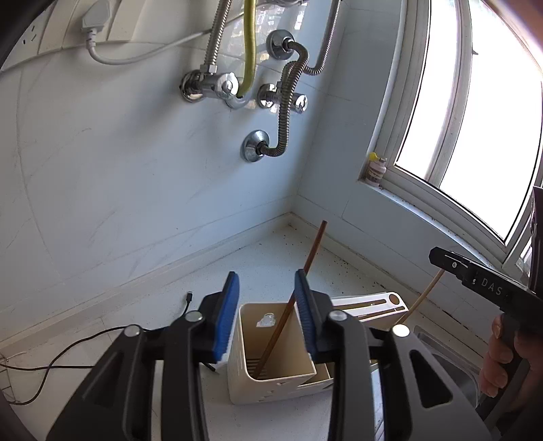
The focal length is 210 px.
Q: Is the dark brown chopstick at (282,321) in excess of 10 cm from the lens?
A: Yes
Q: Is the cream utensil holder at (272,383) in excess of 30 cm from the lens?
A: No
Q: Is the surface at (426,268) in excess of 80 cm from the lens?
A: No
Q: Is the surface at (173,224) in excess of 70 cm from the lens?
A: No
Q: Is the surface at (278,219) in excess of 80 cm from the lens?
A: No
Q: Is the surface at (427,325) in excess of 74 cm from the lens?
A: No
